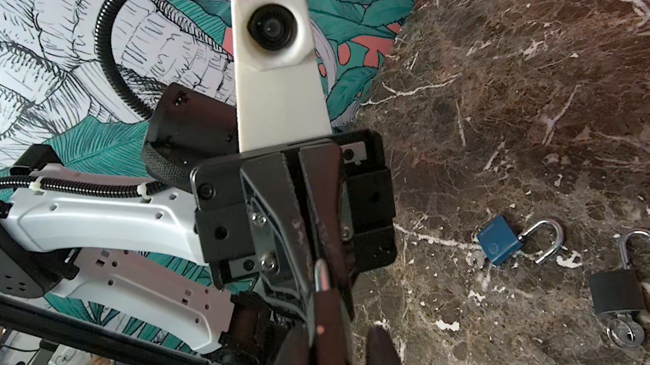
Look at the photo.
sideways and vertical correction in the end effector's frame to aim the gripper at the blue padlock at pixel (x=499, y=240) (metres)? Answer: 0.168 m to the right, 0.168 m down.
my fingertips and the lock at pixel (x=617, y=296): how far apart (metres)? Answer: 0.280 m.
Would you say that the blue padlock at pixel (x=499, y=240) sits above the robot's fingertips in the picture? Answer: Yes.
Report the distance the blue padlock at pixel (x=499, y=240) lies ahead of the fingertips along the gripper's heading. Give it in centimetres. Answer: 22.4 cm.
